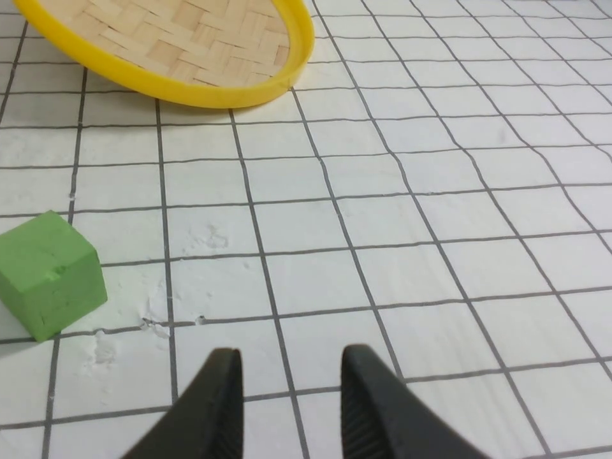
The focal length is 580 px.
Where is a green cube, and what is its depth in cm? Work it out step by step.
Location: (42, 275)
Edge pixels: (16, 226), (77, 320)
Size in pixels = √((77 − 16)² + (320 − 226)²) = 112 px
True size ≈ 4.7 cm
Distance = focal length × true size / size in pixels = 580 × 4.7 / 112 = 24.3 cm
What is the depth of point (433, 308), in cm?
27.5
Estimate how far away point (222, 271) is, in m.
0.28
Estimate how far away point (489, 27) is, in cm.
50.8
